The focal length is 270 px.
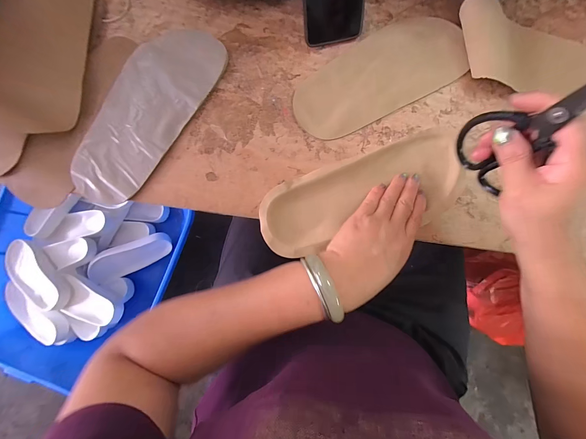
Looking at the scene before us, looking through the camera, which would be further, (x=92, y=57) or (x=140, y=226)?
(x=140, y=226)

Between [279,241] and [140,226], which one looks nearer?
[279,241]

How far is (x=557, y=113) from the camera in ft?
0.64

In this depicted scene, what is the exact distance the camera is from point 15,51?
33.9cm

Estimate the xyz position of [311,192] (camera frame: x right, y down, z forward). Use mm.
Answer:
(22, -32, 310)

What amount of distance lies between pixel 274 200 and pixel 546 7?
1.562 feet

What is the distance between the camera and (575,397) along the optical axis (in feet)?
0.80

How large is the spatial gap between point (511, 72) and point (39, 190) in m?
0.64

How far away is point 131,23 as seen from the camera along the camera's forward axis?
0.37 meters

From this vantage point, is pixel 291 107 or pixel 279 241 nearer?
pixel 279 241

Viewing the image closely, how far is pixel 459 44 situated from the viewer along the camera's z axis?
0.36 m

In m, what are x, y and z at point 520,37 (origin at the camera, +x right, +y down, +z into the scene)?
(0.310, -0.248, 0.363)

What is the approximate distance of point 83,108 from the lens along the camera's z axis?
34.9cm

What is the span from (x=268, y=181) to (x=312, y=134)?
0.09 meters

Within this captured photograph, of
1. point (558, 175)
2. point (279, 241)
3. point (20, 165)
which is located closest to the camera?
point (558, 175)

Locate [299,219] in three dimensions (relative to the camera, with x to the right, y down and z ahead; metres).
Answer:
(0.008, 0.000, 0.307)

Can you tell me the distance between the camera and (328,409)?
0.590 feet

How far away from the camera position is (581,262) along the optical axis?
23.0 cm

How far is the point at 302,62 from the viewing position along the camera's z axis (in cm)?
36.5

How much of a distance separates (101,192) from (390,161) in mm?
363

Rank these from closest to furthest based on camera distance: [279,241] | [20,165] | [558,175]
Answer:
[558,175]
[279,241]
[20,165]

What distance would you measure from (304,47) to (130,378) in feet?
1.40

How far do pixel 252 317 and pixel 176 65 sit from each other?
1.098 feet
